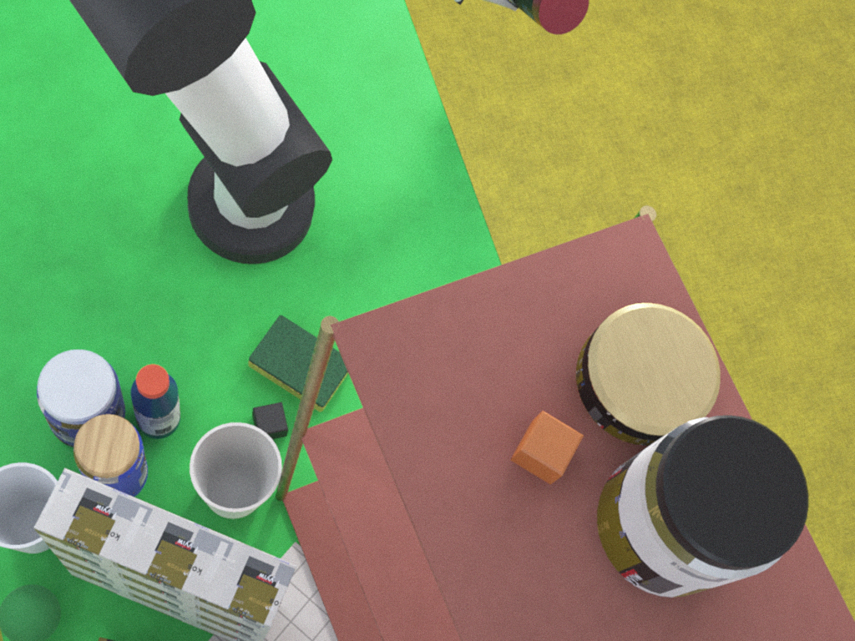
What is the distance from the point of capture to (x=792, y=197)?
7.227 feet

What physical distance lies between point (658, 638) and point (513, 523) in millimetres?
109

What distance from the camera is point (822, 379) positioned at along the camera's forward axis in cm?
208.8

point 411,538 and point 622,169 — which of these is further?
point 622,169

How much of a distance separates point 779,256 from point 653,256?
144.9cm

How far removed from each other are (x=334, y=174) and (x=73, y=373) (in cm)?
39.9

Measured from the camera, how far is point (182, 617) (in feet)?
3.76

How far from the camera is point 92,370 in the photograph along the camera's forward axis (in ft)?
3.76

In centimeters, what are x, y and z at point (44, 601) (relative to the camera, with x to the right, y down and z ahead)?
(-36.3, 26.6, 112.6)

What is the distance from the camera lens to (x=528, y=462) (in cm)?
71.4

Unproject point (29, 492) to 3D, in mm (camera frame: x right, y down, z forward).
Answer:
(-393, 169, 1174)

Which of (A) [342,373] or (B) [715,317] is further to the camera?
(B) [715,317]

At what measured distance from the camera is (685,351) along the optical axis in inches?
28.92

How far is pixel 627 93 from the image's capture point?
221.7 cm

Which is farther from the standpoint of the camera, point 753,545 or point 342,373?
point 342,373

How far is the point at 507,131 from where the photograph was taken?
2145 millimetres

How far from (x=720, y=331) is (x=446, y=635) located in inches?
49.48
